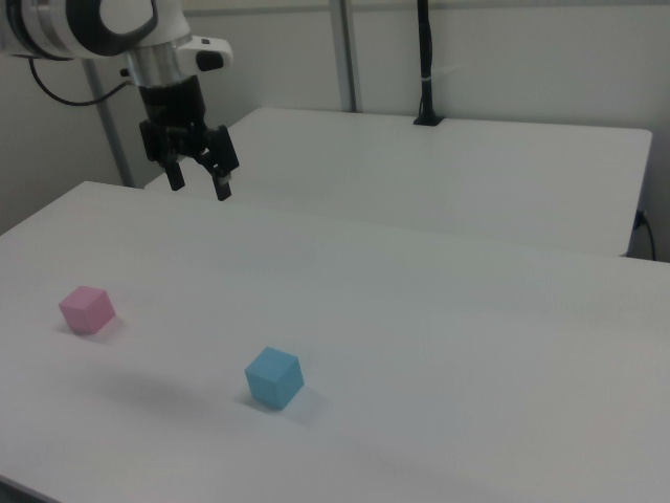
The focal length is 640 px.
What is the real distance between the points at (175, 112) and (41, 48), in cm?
16.5
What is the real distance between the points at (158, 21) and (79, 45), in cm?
10.7
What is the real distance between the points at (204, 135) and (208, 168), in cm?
4.4
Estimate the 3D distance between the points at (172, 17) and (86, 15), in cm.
12.4
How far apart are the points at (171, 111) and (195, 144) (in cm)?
5.5
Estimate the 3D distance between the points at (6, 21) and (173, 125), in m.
0.211
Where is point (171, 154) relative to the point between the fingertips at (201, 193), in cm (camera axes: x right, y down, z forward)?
-3.8, -5.2, -2.1
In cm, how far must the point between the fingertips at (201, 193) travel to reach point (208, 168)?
6.8
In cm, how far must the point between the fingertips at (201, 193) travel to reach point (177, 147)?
7.6
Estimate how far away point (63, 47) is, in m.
0.683
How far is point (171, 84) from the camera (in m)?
0.788
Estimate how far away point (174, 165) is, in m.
0.907
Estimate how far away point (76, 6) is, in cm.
64.5
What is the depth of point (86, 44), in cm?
66.6
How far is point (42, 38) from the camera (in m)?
0.683
